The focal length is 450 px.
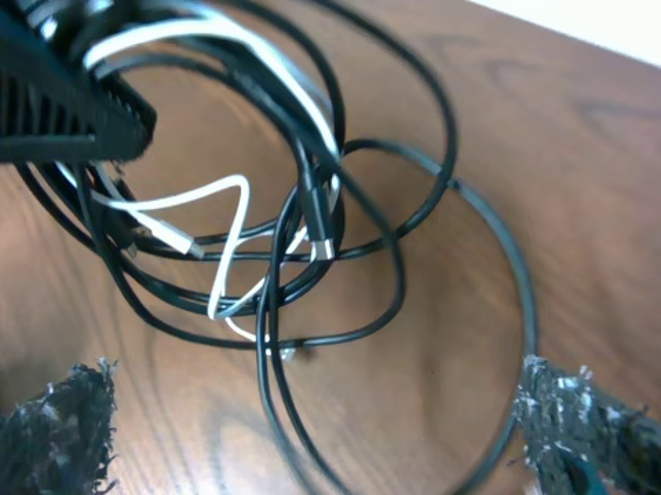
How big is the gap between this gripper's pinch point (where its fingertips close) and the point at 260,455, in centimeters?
27.4

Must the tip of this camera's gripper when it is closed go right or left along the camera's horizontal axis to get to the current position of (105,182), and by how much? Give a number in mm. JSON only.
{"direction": "left", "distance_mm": 81}

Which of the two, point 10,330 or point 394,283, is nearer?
point 394,283

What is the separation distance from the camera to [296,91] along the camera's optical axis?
0.132m

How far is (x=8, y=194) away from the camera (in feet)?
1.750

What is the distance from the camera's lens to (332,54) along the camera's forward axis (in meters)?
0.589

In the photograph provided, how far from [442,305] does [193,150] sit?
0.341 m

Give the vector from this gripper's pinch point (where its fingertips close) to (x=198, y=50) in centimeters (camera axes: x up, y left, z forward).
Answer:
(9.5, 3.5, 4.0)

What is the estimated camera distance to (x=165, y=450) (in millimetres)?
345

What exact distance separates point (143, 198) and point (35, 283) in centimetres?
14.4

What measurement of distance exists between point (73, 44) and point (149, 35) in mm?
25

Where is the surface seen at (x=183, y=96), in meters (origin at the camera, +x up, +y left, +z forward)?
(0.203, 0.198, 0.588)

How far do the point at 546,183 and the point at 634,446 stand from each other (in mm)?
411

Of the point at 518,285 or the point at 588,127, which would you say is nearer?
the point at 518,285

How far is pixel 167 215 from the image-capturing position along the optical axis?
478mm

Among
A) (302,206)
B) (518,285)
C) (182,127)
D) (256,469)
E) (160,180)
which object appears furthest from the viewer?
(182,127)

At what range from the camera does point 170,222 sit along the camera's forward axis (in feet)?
1.550

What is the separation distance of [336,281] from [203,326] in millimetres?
128

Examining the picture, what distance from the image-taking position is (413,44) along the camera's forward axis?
22.66 inches

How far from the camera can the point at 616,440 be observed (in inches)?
2.63

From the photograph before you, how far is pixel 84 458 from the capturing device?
0.266ft

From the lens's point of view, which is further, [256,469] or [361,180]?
[361,180]

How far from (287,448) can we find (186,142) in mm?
375

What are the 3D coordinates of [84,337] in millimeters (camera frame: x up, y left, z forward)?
(-86, 234, 410)

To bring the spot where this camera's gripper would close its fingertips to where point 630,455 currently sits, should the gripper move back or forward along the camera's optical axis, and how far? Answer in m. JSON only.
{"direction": "back", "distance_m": 0.031}

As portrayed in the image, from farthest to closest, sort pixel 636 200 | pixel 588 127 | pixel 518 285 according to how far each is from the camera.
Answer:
pixel 588 127
pixel 636 200
pixel 518 285

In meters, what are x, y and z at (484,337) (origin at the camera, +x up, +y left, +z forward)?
(-0.071, -0.121, 0.361)
